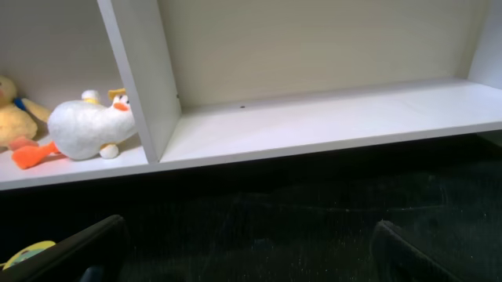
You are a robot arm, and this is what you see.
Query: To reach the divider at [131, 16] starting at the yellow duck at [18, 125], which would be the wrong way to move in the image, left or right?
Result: left
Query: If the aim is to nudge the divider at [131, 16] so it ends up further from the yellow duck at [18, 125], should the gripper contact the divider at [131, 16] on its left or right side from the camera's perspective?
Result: left
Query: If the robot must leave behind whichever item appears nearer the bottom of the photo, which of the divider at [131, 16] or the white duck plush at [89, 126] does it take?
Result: the divider
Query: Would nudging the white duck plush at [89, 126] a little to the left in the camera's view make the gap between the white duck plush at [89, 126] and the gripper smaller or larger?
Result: larger
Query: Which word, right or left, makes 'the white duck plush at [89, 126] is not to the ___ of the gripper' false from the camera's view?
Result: left
